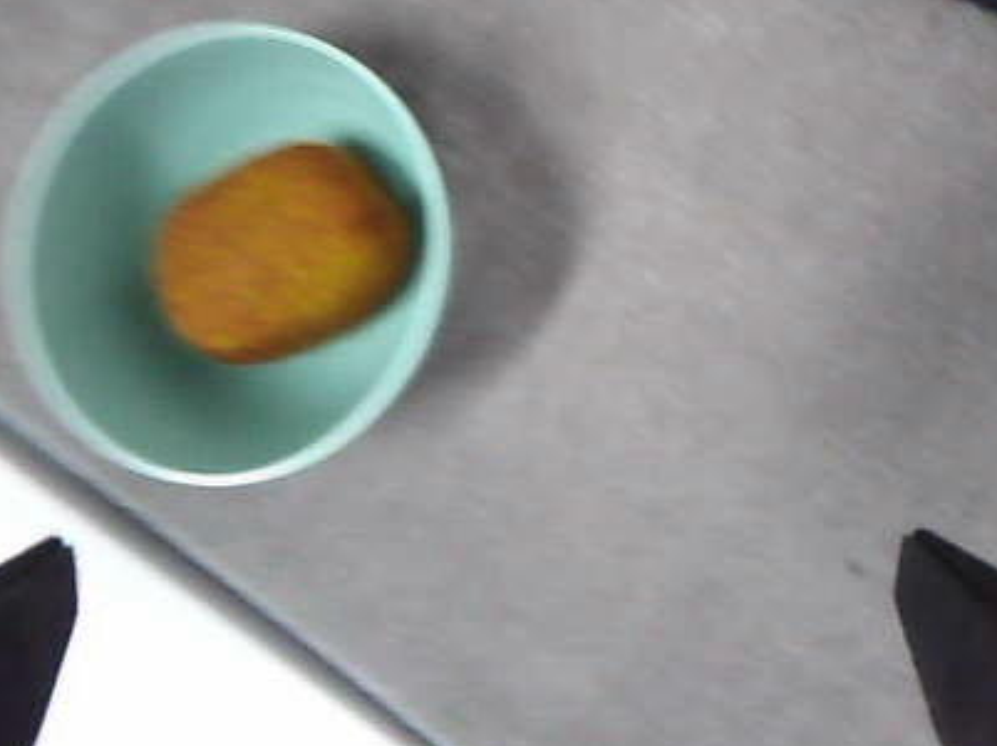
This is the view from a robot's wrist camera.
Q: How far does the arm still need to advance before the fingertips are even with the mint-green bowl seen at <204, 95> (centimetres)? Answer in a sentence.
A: That'd be 21.3 cm.
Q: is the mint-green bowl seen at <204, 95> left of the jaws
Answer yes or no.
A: yes
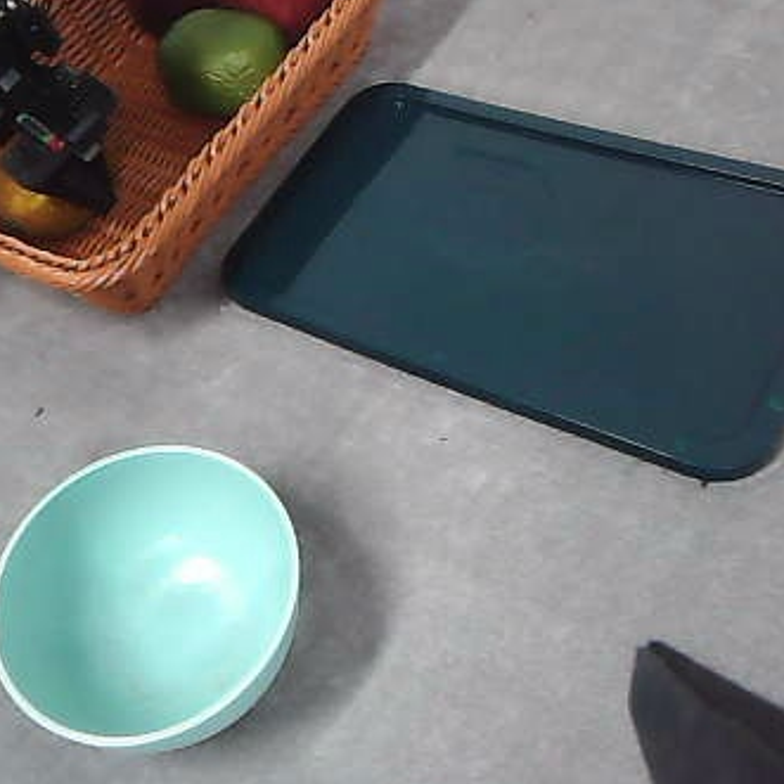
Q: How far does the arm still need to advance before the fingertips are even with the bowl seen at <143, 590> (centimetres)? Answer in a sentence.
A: That'd be 28.3 cm.
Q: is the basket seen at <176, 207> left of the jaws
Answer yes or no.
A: yes
